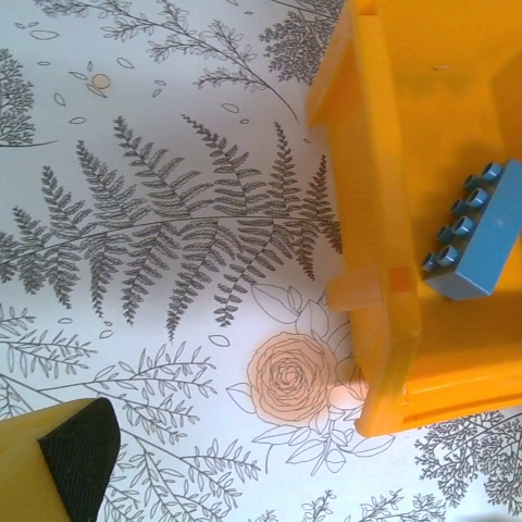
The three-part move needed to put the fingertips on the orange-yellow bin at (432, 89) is 0.061 m right, 0.056 m up and 0.176 m forward.
